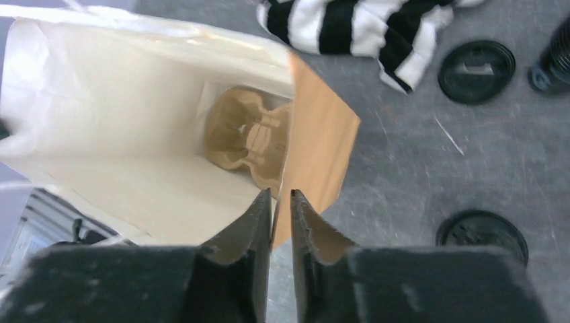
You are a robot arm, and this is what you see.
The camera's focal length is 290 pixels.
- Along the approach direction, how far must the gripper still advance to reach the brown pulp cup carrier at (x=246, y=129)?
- 8.0 in.
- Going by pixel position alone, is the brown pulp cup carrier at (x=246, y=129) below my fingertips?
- No.
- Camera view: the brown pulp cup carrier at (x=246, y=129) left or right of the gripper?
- Left.
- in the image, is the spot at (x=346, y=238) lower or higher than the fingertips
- Lower.
